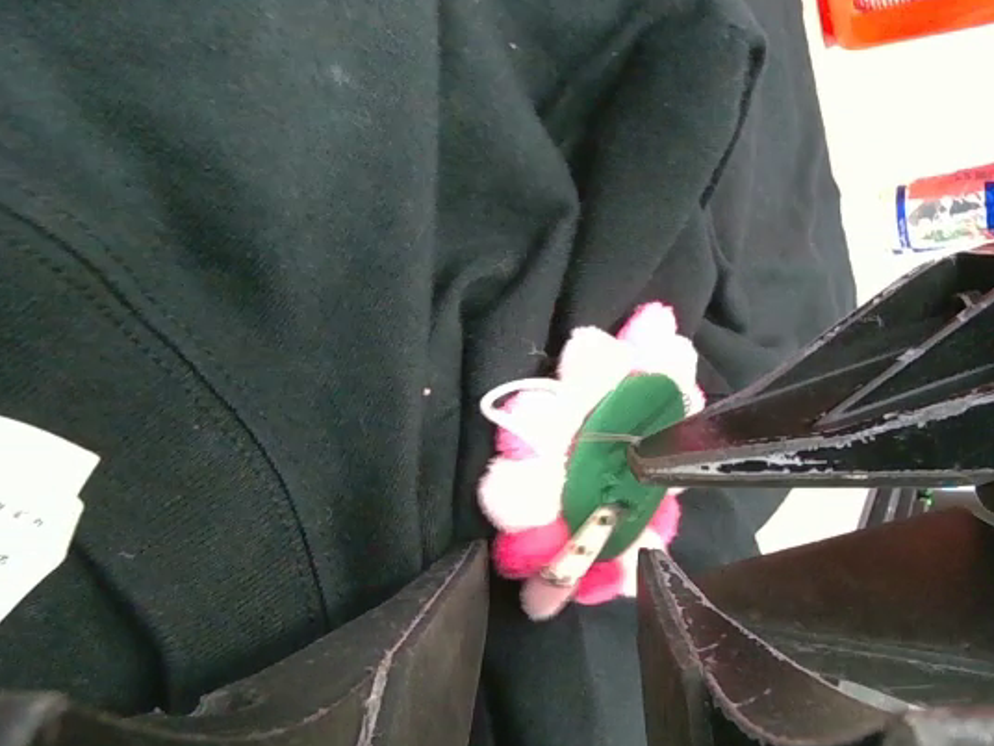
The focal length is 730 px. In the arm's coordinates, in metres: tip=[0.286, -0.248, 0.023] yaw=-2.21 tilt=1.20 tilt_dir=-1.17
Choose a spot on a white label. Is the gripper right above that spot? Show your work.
White label: pixel (30, 501)
Where the gripper would land: (558, 561)
Offset right in the image: about -0.086 m
Offset up in the image: about 0.011 m
Image right, in the arm's axes = (cos(yaw), sin(yaw)) = (cos(-2.21), sin(-2.21)) = (-0.597, -0.803)
Image up, in the arm's axes = (-sin(yaw), cos(yaw)) = (0.803, -0.597)
Move = offset right * image right + offset up * image up = -0.086 * (-0.597, -0.803) + 0.011 * (0.803, -0.597) = (0.060, 0.062) m
New position = tip + move = (0.286, -0.248) + (0.060, 0.062) = (0.346, -0.186) m
Distance to move = sqrt(0.060^2 + 0.062^2) = 0.086 m
Lined up (within 0.02 m)? 0.086 >= 0.02, so no
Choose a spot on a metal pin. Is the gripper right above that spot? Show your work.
Metal pin: pixel (588, 544)
Where the gripper would land: (558, 561)
Offset right in the image: about 0.003 m
Offset up in the image: about 0.003 m
Image right, in the arm's axes = (cos(yaw), sin(yaw)) = (cos(-2.21), sin(-2.21)) = (-0.597, -0.803)
Image up, in the arm's axes = (-sin(yaw), cos(yaw)) = (0.803, -0.597)
Move = offset right * image right + offset up * image up = 0.003 * (-0.597, -0.803) + 0.003 * (0.803, -0.597) = (0.001, -0.004) m
New position = tip + move = (0.286, -0.248) + (0.001, -0.004) = (0.287, -0.252) m
Distance to move = sqrt(0.001^2 + (-0.004)^2) = 0.004 m
Lined up (within 0.02 m)? 0.004 < 0.02, so yes
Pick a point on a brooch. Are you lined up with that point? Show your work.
Brooch: pixel (596, 455)
Where the gripper would land: (558, 561)
Offset right in the image: about 0.002 m
Offset up in the image: about 0.022 m
Image right, in the arm's axes = (cos(yaw), sin(yaw)) = (cos(-2.21), sin(-2.21)) = (-0.597, -0.803)
Image up, in the arm's axes = (-sin(yaw), cos(yaw)) = (0.803, -0.597)
Move = offset right * image right + offset up * image up = 0.002 * (-0.597, -0.803) + 0.022 * (0.803, -0.597) = (0.016, -0.015) m
New position = tip + move = (0.286, -0.248) + (0.016, -0.015) = (0.302, -0.263) m
Distance to move = sqrt(0.016^2 + (-0.015)^2) = 0.022 m
Lined up (within 0.02 m)? 0.022 >= 0.02, so no
